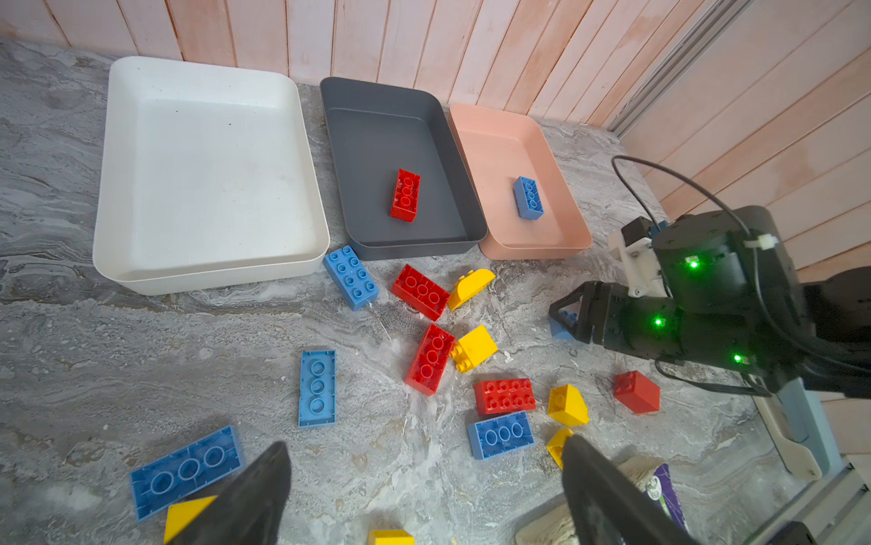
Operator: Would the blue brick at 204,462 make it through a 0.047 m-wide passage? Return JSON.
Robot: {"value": true}
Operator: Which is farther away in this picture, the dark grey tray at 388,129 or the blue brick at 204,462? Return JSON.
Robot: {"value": "dark grey tray"}
